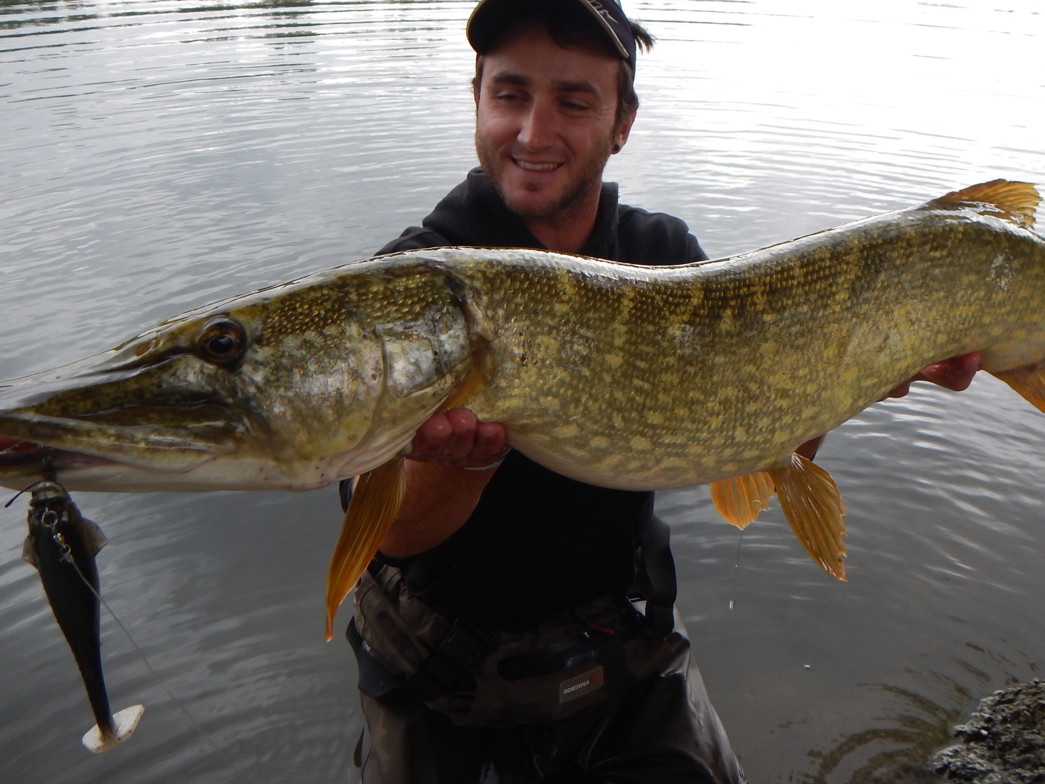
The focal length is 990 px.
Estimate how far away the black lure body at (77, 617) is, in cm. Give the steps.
Edge pixels: (40, 482), (125, 739)
Physical size ≈ 14.6 cm
Apparent size = √((125 − 40)² + (739 − 482)²) = 271 px
Depth = focal length × physical size / apparent size = 990 × 14.6 / 271 = 53.3 cm
